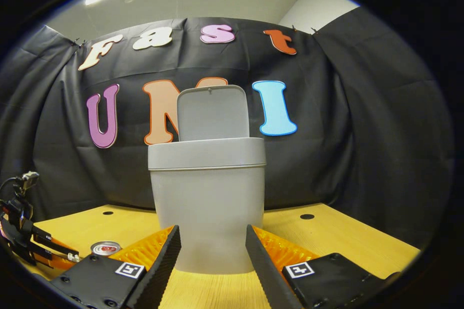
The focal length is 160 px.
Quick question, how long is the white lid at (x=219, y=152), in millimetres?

about 183 millimetres

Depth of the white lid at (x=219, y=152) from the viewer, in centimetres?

about 22.7 centimetres

